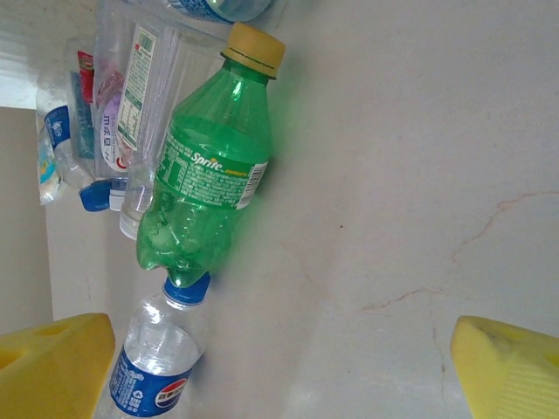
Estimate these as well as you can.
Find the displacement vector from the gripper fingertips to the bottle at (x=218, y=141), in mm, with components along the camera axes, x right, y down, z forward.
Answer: (-32, -68, 82)
